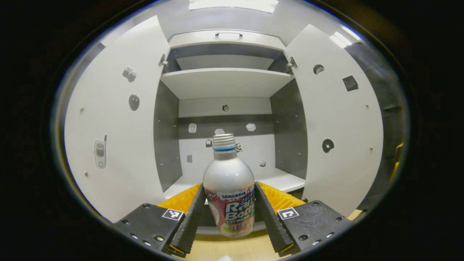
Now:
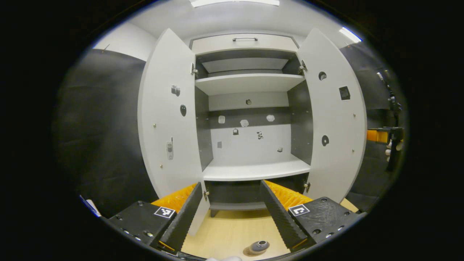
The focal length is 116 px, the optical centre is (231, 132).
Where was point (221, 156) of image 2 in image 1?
[192, 171]
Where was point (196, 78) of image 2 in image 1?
[164, 72]
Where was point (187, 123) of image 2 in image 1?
[139, 122]
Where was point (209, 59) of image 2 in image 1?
[186, 54]
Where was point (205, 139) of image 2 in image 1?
[172, 151]
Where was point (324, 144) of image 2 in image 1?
[326, 150]
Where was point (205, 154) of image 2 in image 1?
[170, 169]
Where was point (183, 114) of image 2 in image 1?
[133, 108]
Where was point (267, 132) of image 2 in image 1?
[247, 143]
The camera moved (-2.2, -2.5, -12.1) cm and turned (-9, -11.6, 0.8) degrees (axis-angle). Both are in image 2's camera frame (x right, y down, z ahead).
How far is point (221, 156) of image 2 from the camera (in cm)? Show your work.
Same point in image 1: (192, 171)
Lens distortion: too large to triangulate
Depth by eye: about 68.6 cm
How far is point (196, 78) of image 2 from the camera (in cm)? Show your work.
Same point in image 1: (164, 72)
Lens distortion: too large to triangulate
Depth by eye: about 42.7 cm
